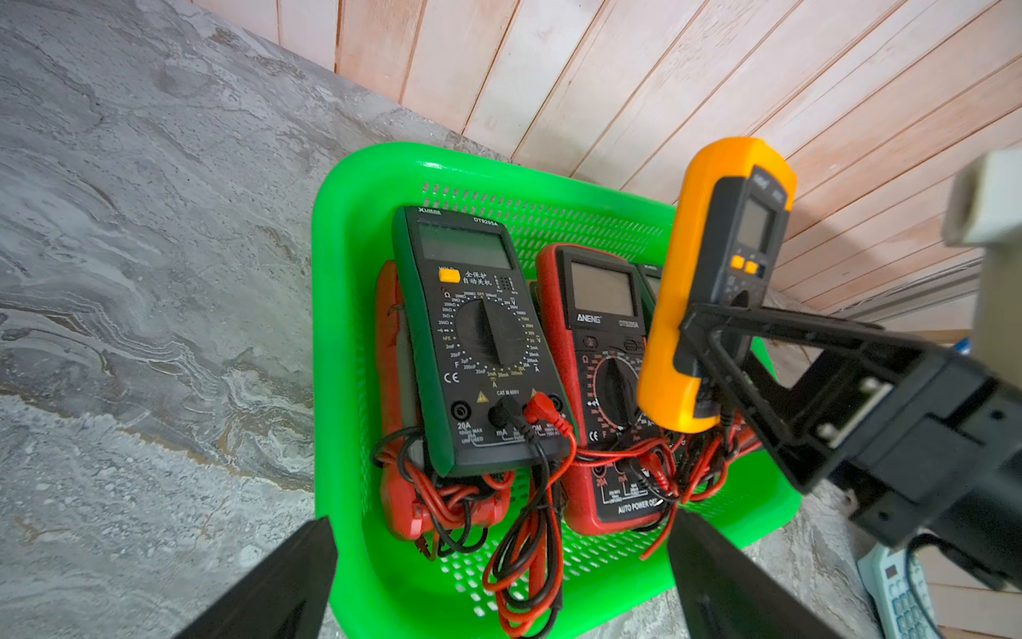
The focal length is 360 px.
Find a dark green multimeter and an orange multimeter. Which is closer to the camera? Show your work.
Dark green multimeter: at (480, 349), depth ≈ 19.5 cm
Orange multimeter: at (736, 198), depth ≈ 16.1 cm
Comparison: 16.1 < 19.5
Answer: orange multimeter
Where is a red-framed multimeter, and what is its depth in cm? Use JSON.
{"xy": [587, 285], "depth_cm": 26.3}
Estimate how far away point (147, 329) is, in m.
0.213
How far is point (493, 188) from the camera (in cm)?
25.7
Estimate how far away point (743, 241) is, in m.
0.167
